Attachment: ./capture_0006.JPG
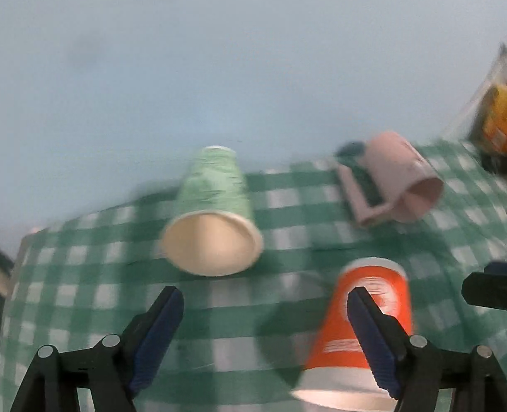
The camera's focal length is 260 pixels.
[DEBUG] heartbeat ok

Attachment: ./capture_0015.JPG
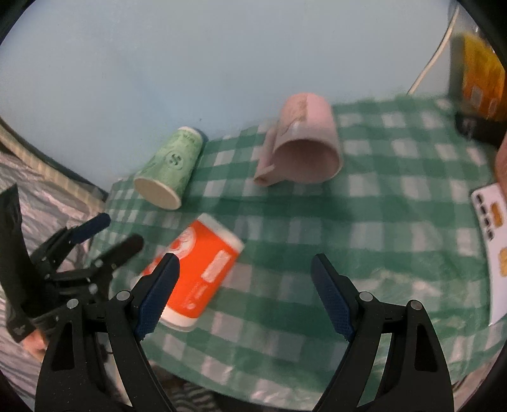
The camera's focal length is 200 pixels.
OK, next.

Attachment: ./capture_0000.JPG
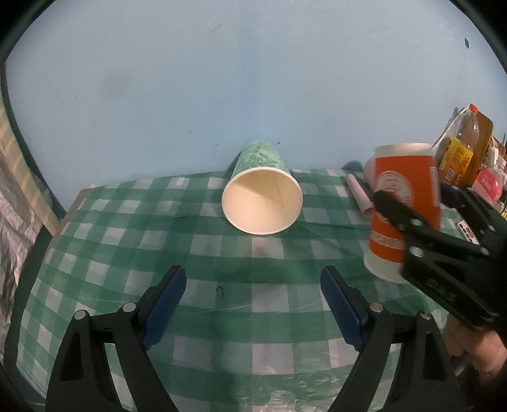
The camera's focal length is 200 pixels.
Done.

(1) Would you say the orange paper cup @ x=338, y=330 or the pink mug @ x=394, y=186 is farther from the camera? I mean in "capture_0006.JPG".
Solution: the pink mug
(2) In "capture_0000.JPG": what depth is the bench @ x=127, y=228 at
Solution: roughly 9.3 inches
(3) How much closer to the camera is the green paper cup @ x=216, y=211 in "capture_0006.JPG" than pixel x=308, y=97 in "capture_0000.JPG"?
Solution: 2.5 inches
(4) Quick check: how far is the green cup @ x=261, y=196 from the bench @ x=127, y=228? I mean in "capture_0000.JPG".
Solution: roughly 7.7 inches
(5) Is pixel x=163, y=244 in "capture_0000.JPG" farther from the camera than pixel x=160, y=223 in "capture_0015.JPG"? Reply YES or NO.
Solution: NO
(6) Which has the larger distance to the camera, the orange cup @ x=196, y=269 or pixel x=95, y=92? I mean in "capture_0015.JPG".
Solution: pixel x=95, y=92
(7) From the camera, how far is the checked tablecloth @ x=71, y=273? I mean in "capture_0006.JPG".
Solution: roughly 10.3 inches
